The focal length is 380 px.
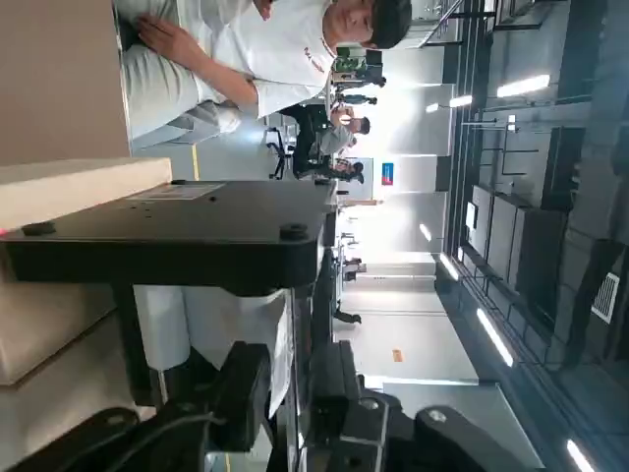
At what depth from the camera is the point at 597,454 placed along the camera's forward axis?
3634mm

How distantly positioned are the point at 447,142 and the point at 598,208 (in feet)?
10.635

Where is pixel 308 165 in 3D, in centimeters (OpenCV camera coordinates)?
(-12.0, -95.1, 486.9)

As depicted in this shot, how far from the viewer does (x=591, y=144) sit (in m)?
3.759

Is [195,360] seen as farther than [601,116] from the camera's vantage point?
No

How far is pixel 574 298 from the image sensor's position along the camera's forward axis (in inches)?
152.24

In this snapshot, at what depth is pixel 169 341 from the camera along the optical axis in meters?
0.208

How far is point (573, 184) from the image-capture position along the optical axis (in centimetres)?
461.1

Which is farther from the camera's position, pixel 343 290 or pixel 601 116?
pixel 343 290

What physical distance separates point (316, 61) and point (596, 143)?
12.079 feet

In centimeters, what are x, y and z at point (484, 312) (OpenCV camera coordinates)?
(226.1, 98.0, 514.2)

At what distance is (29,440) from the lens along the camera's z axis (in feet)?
0.656

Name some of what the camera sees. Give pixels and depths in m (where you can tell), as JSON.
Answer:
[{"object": "seated person", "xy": [257, 44], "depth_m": 1.126}, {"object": "white printed label strip", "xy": [287, 344]}, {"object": "black box dispenser", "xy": [178, 231], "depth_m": 0.185}]

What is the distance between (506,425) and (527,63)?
5055 mm

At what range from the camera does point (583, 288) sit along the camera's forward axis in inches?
148.26

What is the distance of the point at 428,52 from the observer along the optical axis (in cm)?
638.0

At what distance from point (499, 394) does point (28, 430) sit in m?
6.509

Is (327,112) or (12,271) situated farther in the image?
(327,112)
